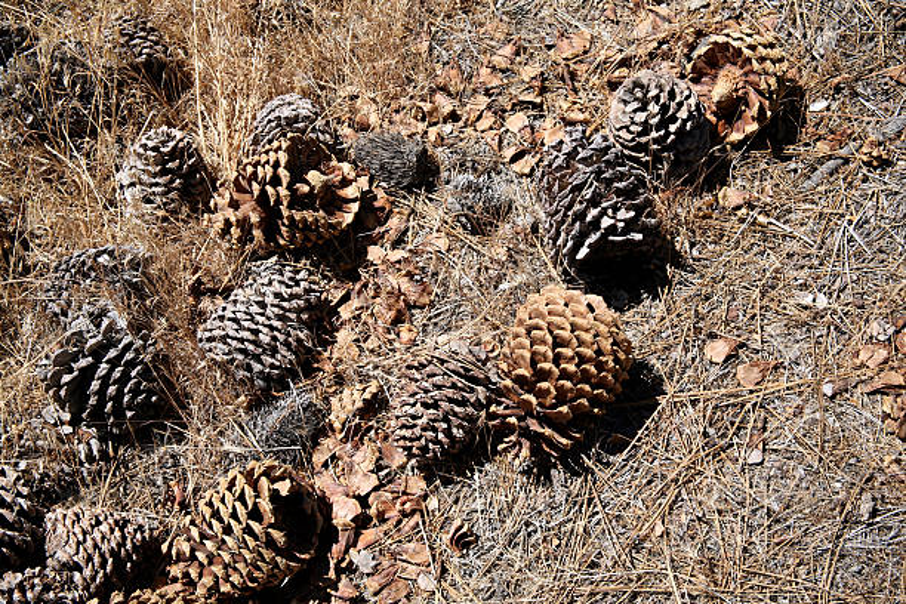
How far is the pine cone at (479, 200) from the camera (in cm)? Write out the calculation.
Endpoints: (445, 203), (513, 203)
True span ≈ 25.7 cm
Span in the image = 513 - 445 = 68 px
Focal length ≈ 760 px
Distance = focal length · true span / span in the image = 760 · 25.7 / 68 = 287.2 cm
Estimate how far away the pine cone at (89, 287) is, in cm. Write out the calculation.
Endpoints: (42, 294), (150, 263)
True span ≈ 41.2 cm
Span in the image = √((150 - 42)² + (294 - 263)²) = 112 px
Distance = focal length · true span / span in the image = 760 · 41.2 / 112 = 279.6 cm
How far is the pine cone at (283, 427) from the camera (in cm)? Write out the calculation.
Endpoints: (231, 431), (324, 431)
True span ≈ 30.8 cm
Span in the image = 324 - 231 = 93 px
Distance = focal length · true span / span in the image = 760 · 30.8 / 93 = 251.7 cm
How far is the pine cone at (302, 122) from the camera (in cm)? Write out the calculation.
Endpoints: (247, 144), (345, 149)
True span ≈ 38.5 cm
Span in the image = √((345 - 247)² + (149 - 144)²) = 98 px
Distance = focal length · true span / span in the image = 760 · 38.5 / 98 = 298.6 cm
